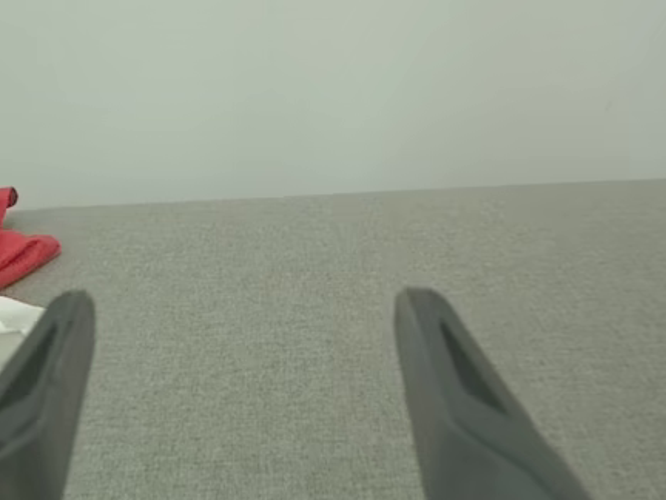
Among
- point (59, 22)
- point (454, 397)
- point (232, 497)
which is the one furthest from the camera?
point (59, 22)

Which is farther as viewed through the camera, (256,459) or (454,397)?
(256,459)

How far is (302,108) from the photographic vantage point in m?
0.638

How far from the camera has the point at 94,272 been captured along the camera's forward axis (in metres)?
0.392

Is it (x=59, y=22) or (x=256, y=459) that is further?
(x=59, y=22)

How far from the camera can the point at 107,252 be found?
41.8cm

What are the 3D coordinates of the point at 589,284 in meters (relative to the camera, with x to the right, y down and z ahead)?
(0.120, 0.017, 0.369)

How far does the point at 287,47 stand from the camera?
24.28 inches

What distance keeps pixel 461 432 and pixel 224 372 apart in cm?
23.4

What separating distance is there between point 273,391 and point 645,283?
7.39 inches

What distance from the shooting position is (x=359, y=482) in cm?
25.8

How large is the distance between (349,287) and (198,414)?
0.368 ft

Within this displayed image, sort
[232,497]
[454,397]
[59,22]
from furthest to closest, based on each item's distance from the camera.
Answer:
[59,22] → [232,497] → [454,397]

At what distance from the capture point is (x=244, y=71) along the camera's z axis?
2.036 ft

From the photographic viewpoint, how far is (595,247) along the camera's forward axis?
40.4cm

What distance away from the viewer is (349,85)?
0.634 meters

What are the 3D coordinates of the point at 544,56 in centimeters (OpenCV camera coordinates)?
(17.0, -15.6, 63.9)

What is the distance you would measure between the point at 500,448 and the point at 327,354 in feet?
0.785

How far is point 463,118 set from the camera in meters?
0.654

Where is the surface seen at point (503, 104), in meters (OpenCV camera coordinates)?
(0.140, -0.120, 0.652)

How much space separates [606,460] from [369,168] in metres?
0.426

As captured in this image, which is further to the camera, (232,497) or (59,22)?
(59,22)

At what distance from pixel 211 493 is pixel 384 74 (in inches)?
17.70
